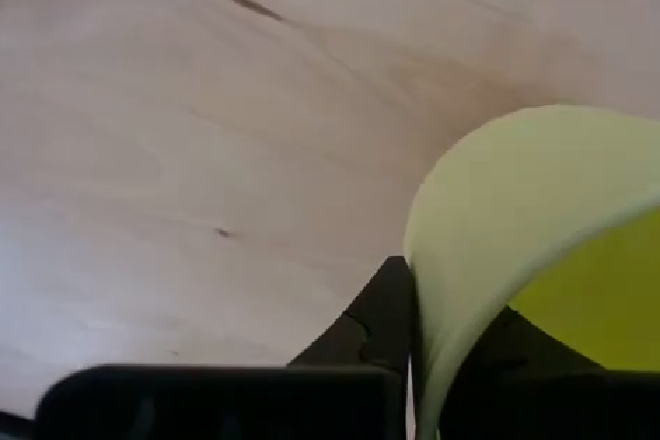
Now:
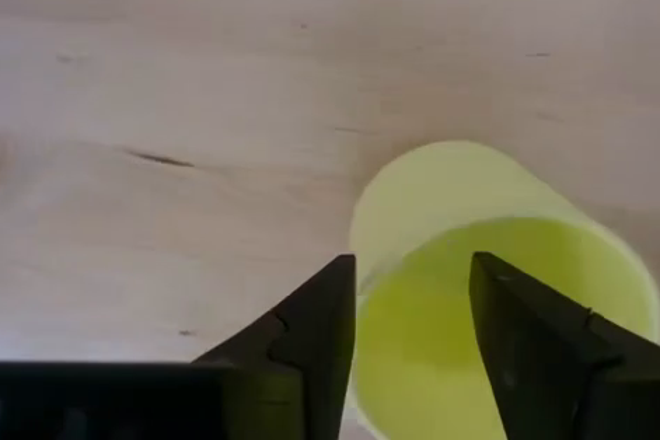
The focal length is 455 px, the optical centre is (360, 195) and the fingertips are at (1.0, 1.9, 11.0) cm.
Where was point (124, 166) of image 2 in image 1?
[198, 2]
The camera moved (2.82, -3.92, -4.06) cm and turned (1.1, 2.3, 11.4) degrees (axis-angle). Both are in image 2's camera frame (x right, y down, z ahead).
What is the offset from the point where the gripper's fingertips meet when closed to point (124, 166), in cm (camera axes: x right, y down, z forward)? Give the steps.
Match in image 1: (198, 2)
Lens distortion: small
With the camera's turn undone = (198, 2) rotated by (-1.1, -2.3, -11.4) degrees = (144, 47)
Parallax in y = 47 - 166 = -119 px
Pixels from centre = 47 - 195 = -148 px
Depth = (focal length · move down - pixels from centre · move ahead) / parallax = (455 · (-3.92) - (-148) · (-4.06)) / (-119) = (-1783.6 - 600.88) / (-119) = -2384.48 / (-119) = 20.0 cm
Right of the camera = (x - centre x) · depth / focal length = (124 - 360) · 20.0 / 455 = -10.4 cm
Down from the camera = (y - centre y) · depth / focal length = (166 - 195) · 20.0 / 455 = -1.3 cm
Offset = (right, down, depth) - fingertips = (-10.4, -1.3, 20.0) - (1.0, 1.9, 11.0) = (-11.4, -3.2, 9.0) cm
Would closing now pinch that exact spot? no
